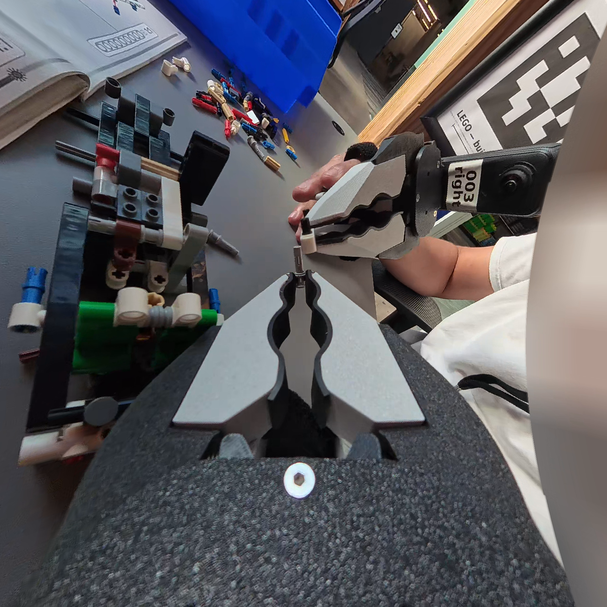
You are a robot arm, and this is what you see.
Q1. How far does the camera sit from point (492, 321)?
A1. Roughly 12.8in.

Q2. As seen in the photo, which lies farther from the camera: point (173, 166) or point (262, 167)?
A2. Point (262, 167).

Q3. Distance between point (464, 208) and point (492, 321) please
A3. Roughly 7.1in.

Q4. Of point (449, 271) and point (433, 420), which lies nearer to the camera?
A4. Point (433, 420).

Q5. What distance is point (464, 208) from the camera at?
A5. Roughly 8.6in.

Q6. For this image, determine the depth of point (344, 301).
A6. Roughly 4.3in.

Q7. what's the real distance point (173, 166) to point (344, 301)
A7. Roughly 6.7in.

